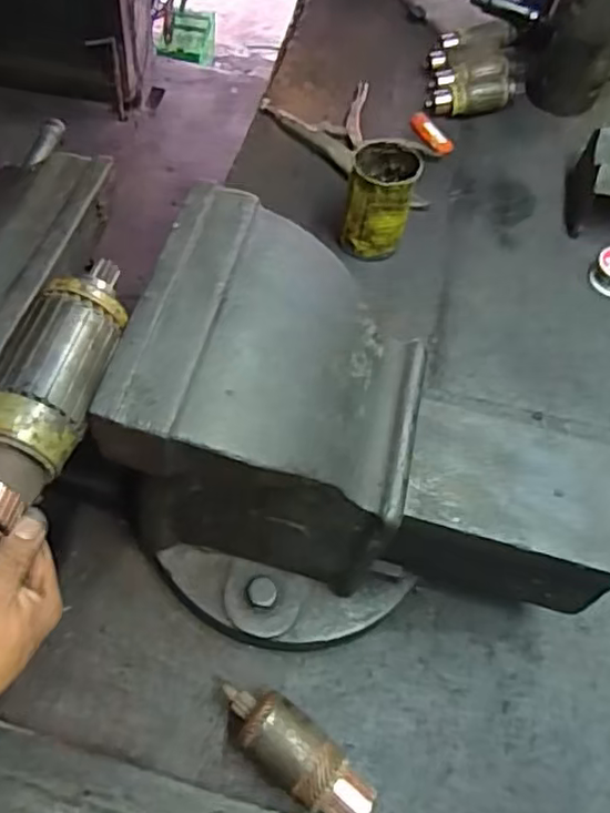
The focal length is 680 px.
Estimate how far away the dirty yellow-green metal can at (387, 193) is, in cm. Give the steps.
Edge pixels: (393, 140), (363, 260)
Real size ≈ 14.4 cm
Apparent size = √((393 - 363)² + (260 - 140)²) = 124 px
Depth = focal length · real size / apparent size = 680 · 14.4 / 124 = 79.0 cm
